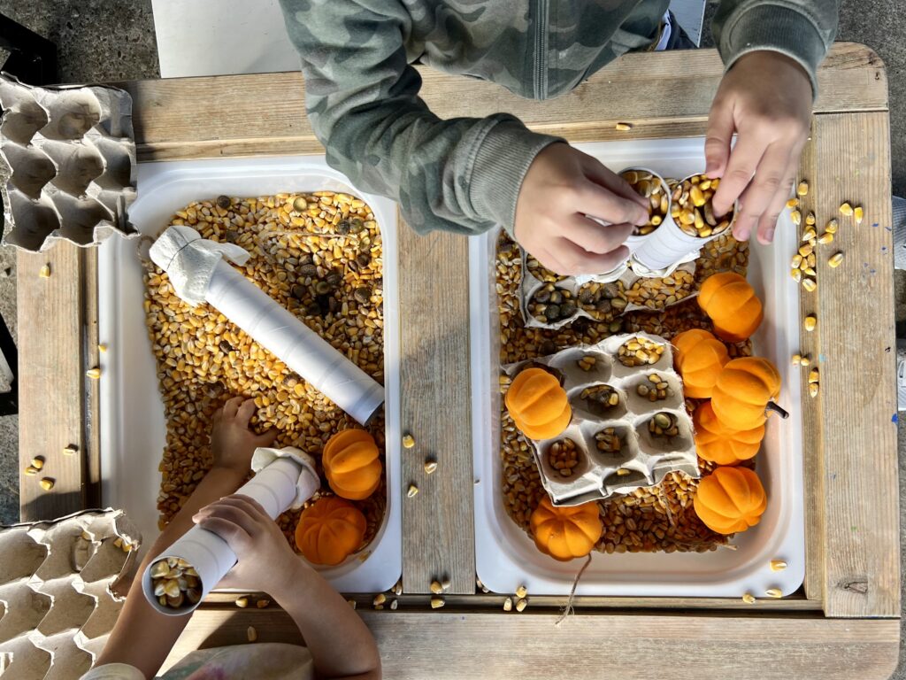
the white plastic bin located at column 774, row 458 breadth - 289 millimetres
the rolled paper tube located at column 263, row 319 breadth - 37 millimetres
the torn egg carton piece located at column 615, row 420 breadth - 159 millimetres
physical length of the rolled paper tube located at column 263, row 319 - 250 millimetres
